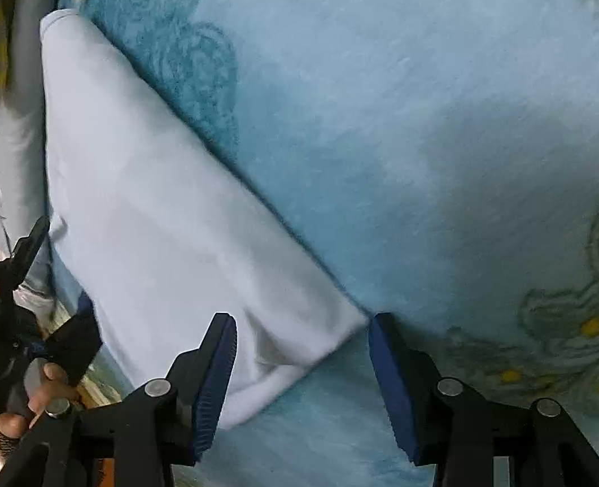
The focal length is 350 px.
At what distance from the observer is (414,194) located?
9.4cm

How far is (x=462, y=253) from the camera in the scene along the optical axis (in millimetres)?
93

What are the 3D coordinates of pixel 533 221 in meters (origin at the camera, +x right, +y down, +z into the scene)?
(0.062, -0.005, 0.077)

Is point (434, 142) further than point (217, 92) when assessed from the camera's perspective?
No

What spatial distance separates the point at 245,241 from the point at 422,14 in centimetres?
9.6

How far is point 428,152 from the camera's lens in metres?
0.087

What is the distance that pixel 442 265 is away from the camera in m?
0.098

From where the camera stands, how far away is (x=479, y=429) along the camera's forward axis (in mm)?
67

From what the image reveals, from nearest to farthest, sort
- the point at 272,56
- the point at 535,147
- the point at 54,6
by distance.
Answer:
the point at 535,147 → the point at 272,56 → the point at 54,6

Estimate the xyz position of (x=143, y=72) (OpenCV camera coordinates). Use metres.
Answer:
(-0.078, -0.084, 0.144)

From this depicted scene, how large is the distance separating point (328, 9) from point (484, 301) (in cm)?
10.0

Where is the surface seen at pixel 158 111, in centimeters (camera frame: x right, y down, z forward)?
(-6.8, -6.3, 14.9)

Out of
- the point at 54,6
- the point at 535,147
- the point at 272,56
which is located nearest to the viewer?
the point at 535,147

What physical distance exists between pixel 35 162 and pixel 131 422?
318 mm

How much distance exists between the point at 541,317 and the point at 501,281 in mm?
19

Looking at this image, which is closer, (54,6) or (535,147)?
(535,147)

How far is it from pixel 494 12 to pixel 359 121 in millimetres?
51

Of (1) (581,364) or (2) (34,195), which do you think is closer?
(1) (581,364)

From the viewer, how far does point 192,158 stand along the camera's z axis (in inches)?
5.65

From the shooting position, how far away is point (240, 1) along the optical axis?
0.100m

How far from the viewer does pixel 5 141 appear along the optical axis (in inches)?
8.94

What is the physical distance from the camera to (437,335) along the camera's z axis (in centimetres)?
10.9

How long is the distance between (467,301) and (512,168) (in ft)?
0.143
